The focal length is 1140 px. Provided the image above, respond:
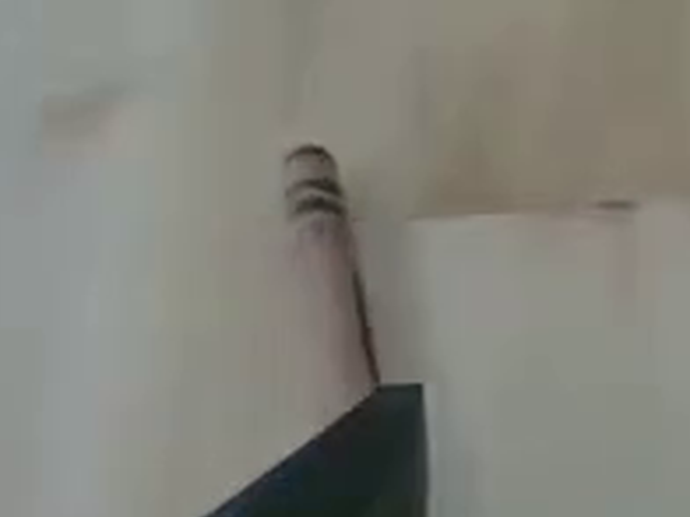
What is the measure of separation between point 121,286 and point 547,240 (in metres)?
0.064

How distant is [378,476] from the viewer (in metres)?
0.085

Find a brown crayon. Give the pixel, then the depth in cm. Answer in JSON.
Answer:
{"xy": [329, 279], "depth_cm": 17.0}

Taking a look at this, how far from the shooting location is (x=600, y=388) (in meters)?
0.151

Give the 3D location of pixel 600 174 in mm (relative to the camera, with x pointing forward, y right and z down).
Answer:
(174, 40, -13)

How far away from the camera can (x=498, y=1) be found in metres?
0.202

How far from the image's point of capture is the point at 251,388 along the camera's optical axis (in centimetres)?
16.1

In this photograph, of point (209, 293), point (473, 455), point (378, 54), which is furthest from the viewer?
point (378, 54)

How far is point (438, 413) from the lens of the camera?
0.153 meters

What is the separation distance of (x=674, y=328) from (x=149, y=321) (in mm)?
75

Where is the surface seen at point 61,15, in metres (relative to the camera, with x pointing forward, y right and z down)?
(0.217, -0.051, -0.045)

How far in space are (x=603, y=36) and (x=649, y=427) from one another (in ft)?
0.249

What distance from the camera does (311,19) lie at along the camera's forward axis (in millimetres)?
206

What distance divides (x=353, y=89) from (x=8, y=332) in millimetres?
66

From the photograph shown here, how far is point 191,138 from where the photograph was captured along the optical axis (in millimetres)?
192

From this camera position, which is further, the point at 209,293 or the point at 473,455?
the point at 209,293

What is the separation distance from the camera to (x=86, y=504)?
15.4 centimetres

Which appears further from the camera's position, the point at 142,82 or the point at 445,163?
the point at 142,82
